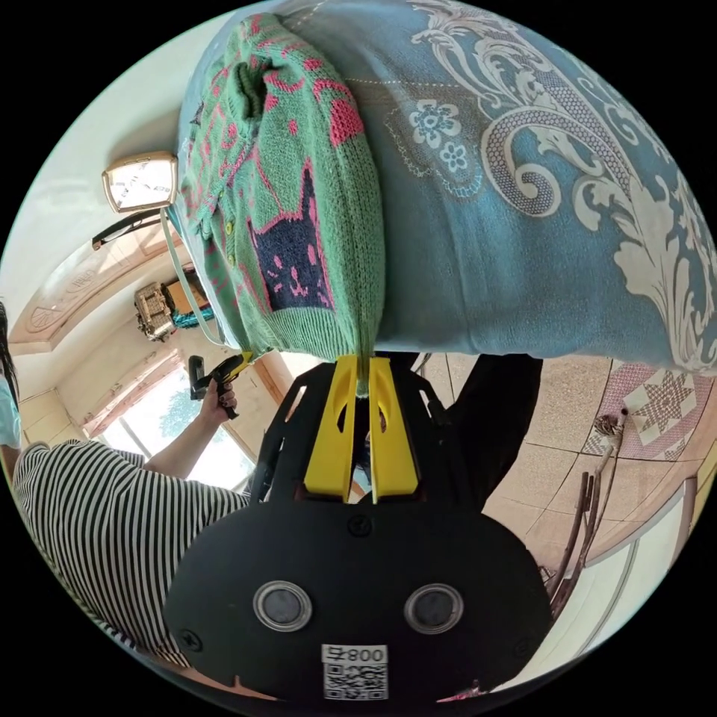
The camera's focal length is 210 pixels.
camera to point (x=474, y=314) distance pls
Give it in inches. Maybe 4.7 in.
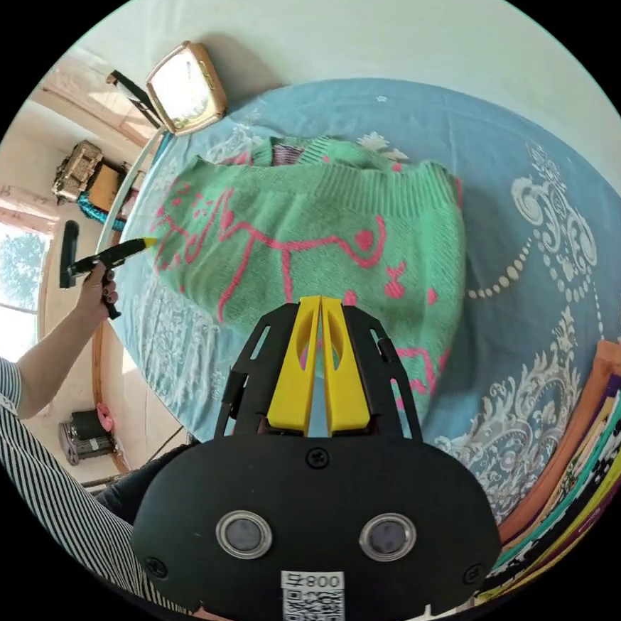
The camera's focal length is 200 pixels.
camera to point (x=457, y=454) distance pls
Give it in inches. Maybe 6.5 in.
